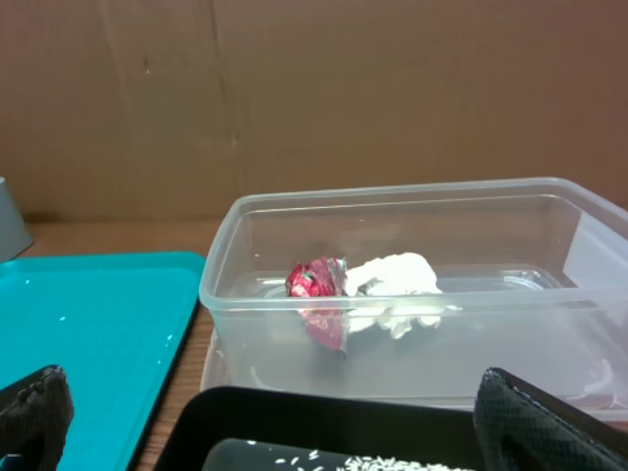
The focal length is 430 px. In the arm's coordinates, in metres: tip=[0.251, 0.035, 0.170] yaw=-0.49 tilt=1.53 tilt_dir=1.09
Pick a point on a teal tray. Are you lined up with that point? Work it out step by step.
Teal tray: at (89, 314)
Going straight down, the gripper lands: below the picture
Gap right in the picture ≈ -0.212 m
Gap up in the picture ≈ 0.288 m
Picture right, in the arm's axes = (cos(yaw), sin(yaw)) = (cos(-0.49), sin(-0.49)) = (0.882, -0.471)
Picture up, in the arm's axes = (-sin(yaw), cos(yaw)) = (0.471, 0.882)
Move = gap right × picture right + gap up × picture up = -0.212 × (0.882, -0.471) + 0.288 × (0.471, 0.882) = (-0.051, 0.354) m
New position = tip + move = (0.251, 0.035) + (-0.051, 0.354) = (0.200, 0.389) m
Distance to move = √((-0.051)² + 0.354²) = 0.358 m
Lined up (within 0.02 m)? 0.358 ≥ 0.02, so no
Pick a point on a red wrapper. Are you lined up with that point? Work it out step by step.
Red wrapper: at (317, 279)
Going straight down, the gripper lands: below the picture
Gap right in the picture ≈ 0.027 m
Gap up in the picture ≈ 0.265 m
Picture right, in the arm's axes = (cos(yaw), sin(yaw)) = (cos(-0.49), sin(-0.49)) = (0.882, -0.471)
Picture up, in the arm's axes = (-sin(yaw), cos(yaw)) = (0.471, 0.882)
Move = gap right × picture right + gap up × picture up = 0.027 × (0.882, -0.471) + 0.265 × (0.471, 0.882) = (0.149, 0.221) m
New position = tip + move = (0.251, 0.035) + (0.149, 0.221) = (0.400, 0.256) m
Distance to move = √(0.149² + 0.221²) = 0.267 m
Lined up (within 0.02 m)? 0.267 ≥ 0.02, so no
